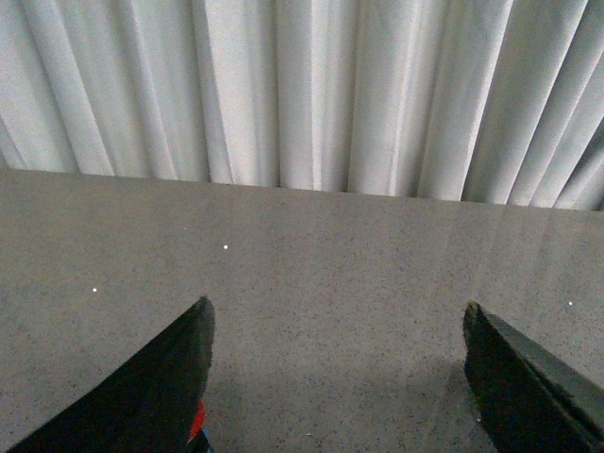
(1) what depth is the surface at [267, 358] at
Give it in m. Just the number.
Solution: 0.383
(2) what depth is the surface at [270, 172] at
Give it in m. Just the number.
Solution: 0.719
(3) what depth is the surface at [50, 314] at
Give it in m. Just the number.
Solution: 0.434
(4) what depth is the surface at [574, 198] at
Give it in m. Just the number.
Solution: 0.681
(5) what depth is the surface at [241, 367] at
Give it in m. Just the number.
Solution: 0.373
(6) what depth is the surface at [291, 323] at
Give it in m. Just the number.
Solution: 0.426
